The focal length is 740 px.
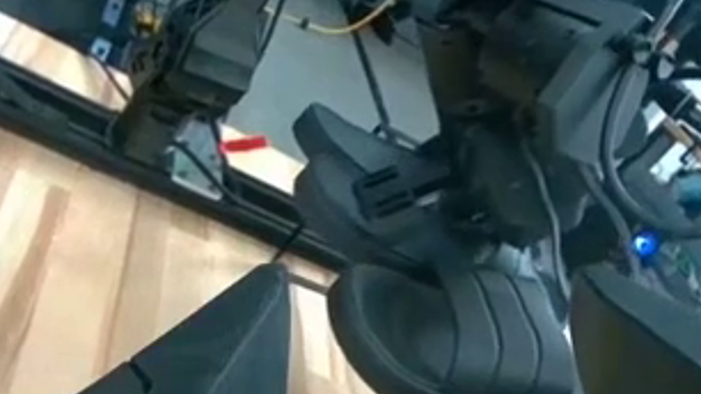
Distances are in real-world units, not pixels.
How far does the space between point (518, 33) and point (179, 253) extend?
38.8cm

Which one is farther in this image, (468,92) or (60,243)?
(60,243)

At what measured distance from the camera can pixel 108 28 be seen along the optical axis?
2213 millimetres

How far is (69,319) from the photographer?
1.720 feet

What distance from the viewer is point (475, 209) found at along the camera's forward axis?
17.48 inches

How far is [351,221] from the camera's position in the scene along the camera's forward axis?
0.451 metres

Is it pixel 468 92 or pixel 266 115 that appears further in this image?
pixel 266 115

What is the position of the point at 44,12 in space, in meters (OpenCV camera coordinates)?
(-0.865, -0.525, 2.131)

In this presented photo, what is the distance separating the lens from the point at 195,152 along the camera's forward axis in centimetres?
71.3

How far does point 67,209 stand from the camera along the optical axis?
23.89 inches

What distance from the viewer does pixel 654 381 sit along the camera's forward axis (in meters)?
0.083

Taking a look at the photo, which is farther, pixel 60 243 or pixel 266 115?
pixel 266 115

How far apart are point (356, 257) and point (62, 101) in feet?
1.189

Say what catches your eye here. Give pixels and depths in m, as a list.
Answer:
- distant slides (486, 335): 0.404 m

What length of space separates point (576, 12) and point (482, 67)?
0.054 m

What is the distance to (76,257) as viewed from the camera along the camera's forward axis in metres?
0.572

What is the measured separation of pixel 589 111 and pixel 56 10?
2128 mm

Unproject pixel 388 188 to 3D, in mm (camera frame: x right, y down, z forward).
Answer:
(24, -5, 461)
